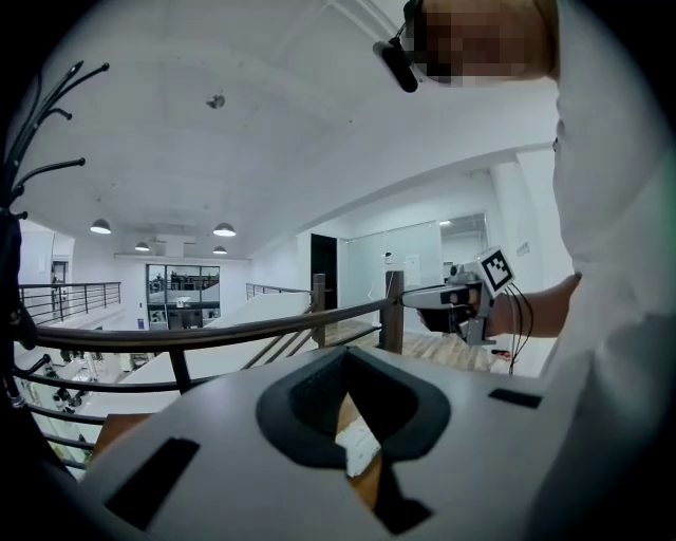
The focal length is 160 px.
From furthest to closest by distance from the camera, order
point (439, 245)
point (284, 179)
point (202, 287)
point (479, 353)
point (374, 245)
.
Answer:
point (202, 287) > point (374, 245) > point (284, 179) > point (439, 245) > point (479, 353)

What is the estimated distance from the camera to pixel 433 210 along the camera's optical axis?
9.857ft

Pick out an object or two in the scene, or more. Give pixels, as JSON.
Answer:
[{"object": "pack", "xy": [362, 443]}]

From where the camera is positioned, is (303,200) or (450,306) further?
(303,200)

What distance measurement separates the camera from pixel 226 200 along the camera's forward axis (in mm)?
3820

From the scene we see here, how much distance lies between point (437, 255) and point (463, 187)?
4.891ft

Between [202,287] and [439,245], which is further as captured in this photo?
[202,287]

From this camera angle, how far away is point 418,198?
3229mm

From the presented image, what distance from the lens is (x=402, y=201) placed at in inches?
137.80

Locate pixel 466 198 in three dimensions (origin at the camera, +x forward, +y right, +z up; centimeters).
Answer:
(250.0, 246.5, 138.9)

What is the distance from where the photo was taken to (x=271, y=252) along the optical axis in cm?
472.8

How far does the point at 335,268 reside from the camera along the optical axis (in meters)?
4.652

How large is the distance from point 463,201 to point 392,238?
5.767 ft

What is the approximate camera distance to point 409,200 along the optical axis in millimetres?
3388

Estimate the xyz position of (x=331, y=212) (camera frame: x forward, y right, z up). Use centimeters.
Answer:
(230.1, -13.8, 83.6)

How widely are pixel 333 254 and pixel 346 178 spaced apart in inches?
108.97

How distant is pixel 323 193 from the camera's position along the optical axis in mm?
2345

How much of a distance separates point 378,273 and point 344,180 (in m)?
2.546
